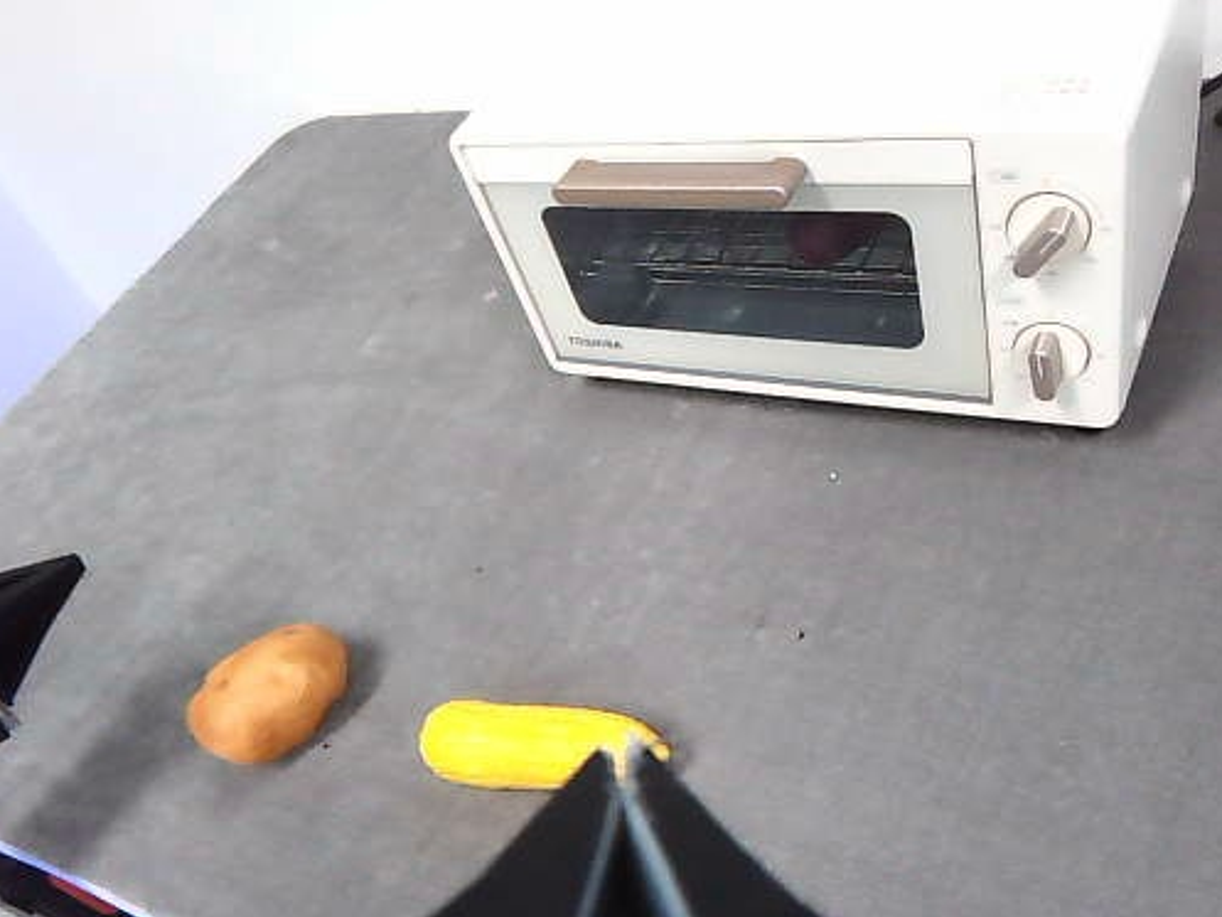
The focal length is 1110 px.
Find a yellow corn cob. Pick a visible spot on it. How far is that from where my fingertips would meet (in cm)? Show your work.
Where the fingertips would meet: at (626, 776), depth ≈ 13.4 cm
Yellow corn cob: at (485, 743), depth ≈ 55.5 cm
Forward = object depth − fingertip depth = 55.5 − 13.4 = 42.1 cm
Right of the fingertips ≈ -7.1 cm
Down from the fingertips ≈ 6.5 cm
Straight-line distance = √(forward² + right² + down²) = √(42.1² + (-7.1)² + 6.5²) = 43.2 cm
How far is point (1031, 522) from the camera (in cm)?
58.8
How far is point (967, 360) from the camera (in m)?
0.585
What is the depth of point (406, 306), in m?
0.892
